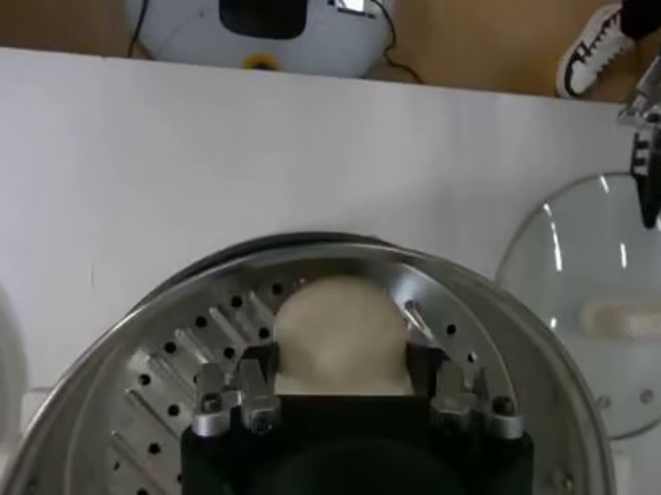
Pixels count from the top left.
Given the perforated tray seen at x=168, y=363 and the point at x=206, y=125, the farther one from the lens is the point at x=206, y=125.
The z-distance from the camera to the point at x=225, y=180 is 15 inches.
Taking depth into account, the point at x=225, y=180 and the point at x=551, y=471 are 13 inches apart.
Of the two, the point at x=3, y=101 and the point at x=477, y=53, the one nearest the camera is the point at x=3, y=101.
